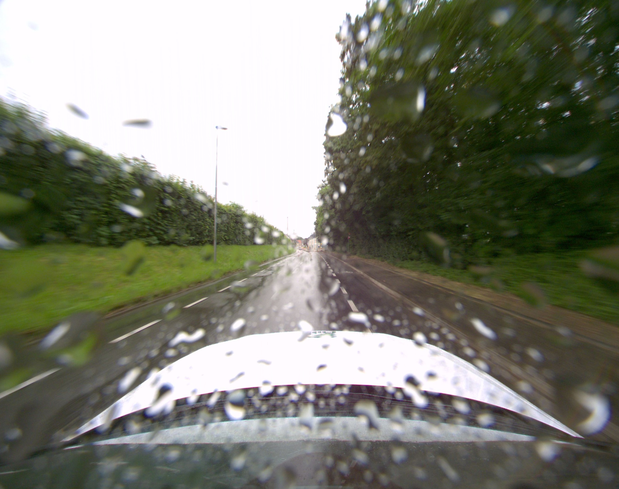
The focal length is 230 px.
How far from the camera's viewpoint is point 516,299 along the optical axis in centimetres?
538

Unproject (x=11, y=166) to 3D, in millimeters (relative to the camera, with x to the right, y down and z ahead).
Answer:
(-7974, -1997, 6106)

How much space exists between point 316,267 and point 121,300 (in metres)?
11.1

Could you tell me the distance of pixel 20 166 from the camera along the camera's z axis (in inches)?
248

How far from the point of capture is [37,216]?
21.7 ft

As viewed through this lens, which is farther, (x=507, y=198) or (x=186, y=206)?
(x=186, y=206)

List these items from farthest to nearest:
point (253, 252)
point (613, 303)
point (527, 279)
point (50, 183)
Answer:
point (253, 252)
point (50, 183)
point (527, 279)
point (613, 303)

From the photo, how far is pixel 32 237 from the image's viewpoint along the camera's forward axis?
22.1 feet

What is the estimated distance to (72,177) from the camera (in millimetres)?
7439

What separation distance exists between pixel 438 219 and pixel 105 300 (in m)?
10.3

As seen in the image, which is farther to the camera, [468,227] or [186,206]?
[186,206]

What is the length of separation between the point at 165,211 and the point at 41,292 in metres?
8.42

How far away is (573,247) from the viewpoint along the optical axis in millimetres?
5052

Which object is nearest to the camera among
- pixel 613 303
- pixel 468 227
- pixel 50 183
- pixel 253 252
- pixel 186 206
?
pixel 613 303

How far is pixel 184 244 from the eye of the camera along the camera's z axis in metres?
14.0

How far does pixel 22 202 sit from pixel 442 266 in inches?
548

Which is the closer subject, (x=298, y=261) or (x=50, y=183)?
(x=50, y=183)

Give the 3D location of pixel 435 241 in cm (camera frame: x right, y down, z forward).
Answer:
(508, -4, 965)

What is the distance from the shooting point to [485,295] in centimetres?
590

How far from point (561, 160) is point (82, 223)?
1353 centimetres

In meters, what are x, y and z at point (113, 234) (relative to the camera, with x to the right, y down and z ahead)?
(-8.15, -0.33, 9.41)

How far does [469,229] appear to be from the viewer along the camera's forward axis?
6.71 metres

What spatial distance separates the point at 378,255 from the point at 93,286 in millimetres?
16176
